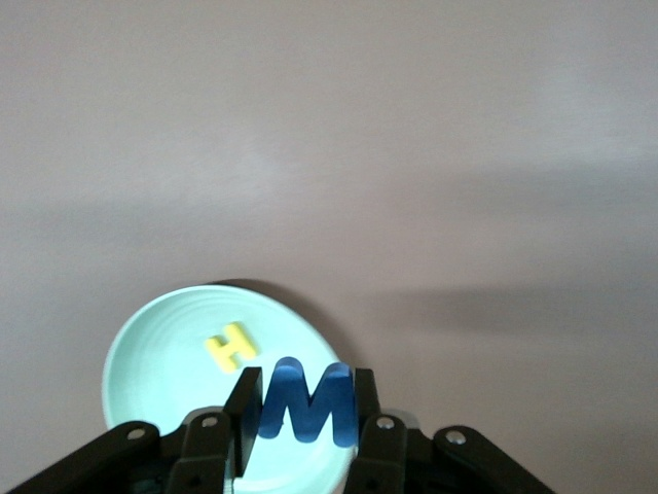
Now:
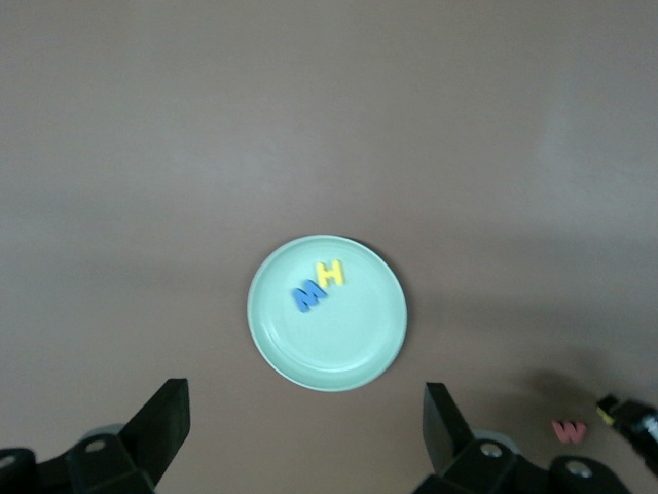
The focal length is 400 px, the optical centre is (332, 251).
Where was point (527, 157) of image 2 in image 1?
[538, 98]
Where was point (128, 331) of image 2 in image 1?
out of view
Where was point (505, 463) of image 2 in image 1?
on the gripper
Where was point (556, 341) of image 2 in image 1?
[624, 410]
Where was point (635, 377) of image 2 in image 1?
out of view
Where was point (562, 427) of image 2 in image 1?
out of view
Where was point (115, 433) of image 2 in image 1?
on the gripper
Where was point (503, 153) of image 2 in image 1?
[492, 97]
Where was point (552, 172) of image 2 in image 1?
[587, 118]
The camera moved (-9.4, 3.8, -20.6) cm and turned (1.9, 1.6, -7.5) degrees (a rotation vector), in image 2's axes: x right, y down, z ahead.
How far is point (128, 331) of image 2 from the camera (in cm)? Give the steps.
Match in image 1: out of view, so can't triangulate
Depth ≈ 56.7 cm
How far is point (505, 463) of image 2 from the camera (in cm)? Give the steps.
Match in image 1: it moves with the camera, so can't triangulate
Depth ≈ 9.9 cm
